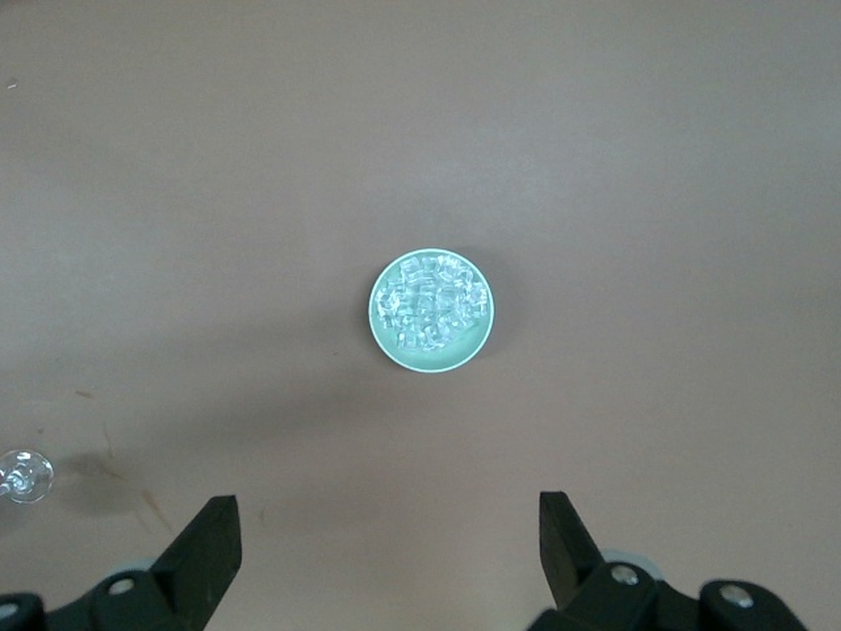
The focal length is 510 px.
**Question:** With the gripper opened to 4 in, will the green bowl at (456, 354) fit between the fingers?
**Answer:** nope

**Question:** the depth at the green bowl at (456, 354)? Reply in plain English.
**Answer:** Somewhere near 22.1 in.

